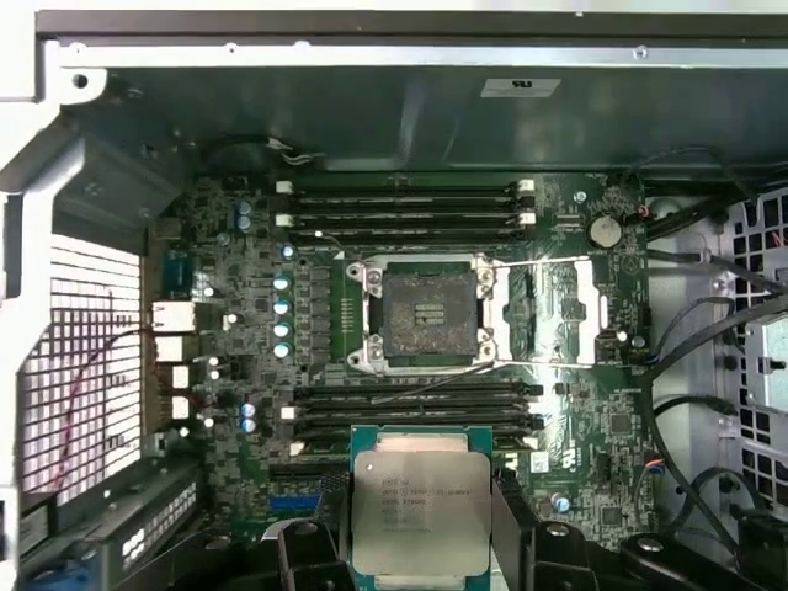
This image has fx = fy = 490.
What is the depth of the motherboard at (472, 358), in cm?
30.9
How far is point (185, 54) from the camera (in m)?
0.160
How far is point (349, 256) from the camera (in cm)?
30.8
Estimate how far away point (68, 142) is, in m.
0.169
